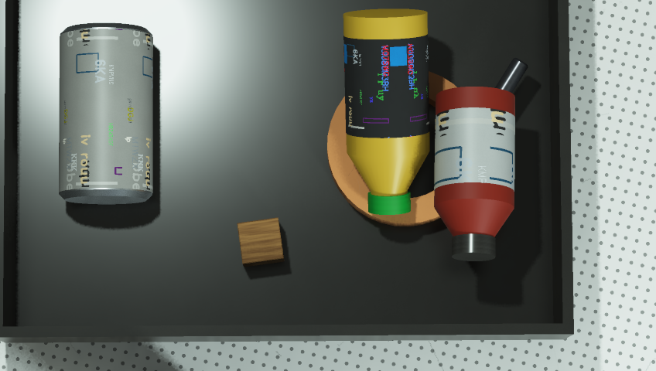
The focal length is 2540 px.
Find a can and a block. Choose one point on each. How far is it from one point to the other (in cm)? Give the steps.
Can: pixel (106, 114), depth: about 177.1 cm
Block: pixel (260, 242), depth: about 179.8 cm
Offset in the image plane: about 13.9 cm
Depth offset = 179.8 - 177.1 = 2.7 cm
Total distance = sqrt(offset in the image plane^2 + depth offset^2) = sqrt(13.9^2 + 2.7^2) = 14.2 cm
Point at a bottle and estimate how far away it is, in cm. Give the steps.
Location: (387, 102)
Edge pixels: (385, 8), (389, 214)
Size in the image = sqrt((389 - 385)^2 + (214 - 8)^2) = 206 px
Real size: about 14.3 cm
Distance = focal length * real size / size in the image = 2540 * 14.3 / 206 = 176.3 cm
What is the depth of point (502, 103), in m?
1.751
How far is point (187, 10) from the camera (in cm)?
184.6
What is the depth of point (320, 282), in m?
1.825
